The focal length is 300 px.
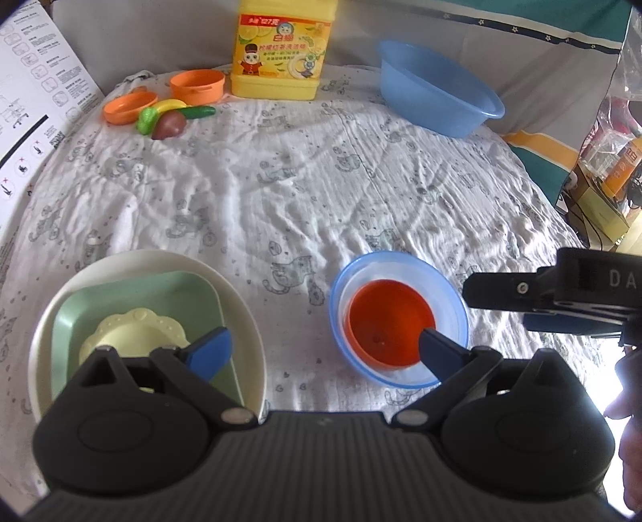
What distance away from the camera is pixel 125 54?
417 mm

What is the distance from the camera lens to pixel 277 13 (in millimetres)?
323

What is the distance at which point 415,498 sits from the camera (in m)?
0.037

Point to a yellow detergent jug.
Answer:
(281, 52)

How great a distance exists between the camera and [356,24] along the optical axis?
48.6cm

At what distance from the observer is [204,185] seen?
0.944 ft

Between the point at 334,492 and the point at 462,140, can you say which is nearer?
the point at 334,492

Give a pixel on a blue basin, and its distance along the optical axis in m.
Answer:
(437, 92), 0.385 m

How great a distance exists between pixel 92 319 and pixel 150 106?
0.331m

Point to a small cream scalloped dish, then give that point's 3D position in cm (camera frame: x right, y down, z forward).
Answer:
(137, 329), at (-13.1, 5.0, 17.6)

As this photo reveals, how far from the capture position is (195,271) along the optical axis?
0.208 meters

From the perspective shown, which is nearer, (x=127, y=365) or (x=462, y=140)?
(x=127, y=365)

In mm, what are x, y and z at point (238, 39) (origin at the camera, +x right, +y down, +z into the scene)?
(-130, -334, 355)

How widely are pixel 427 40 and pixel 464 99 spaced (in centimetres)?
16.1

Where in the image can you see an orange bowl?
[391,321]

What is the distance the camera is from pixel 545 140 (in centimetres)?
52.1

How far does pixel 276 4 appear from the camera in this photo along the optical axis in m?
0.311

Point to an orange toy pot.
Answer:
(197, 83)

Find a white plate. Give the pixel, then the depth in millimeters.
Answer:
(248, 321), 191 millimeters

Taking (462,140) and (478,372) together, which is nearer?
(478,372)

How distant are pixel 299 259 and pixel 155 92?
1.370 ft

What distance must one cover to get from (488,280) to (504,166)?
46.5 cm

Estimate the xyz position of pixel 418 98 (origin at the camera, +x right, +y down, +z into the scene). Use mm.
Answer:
(158, -262, 426)
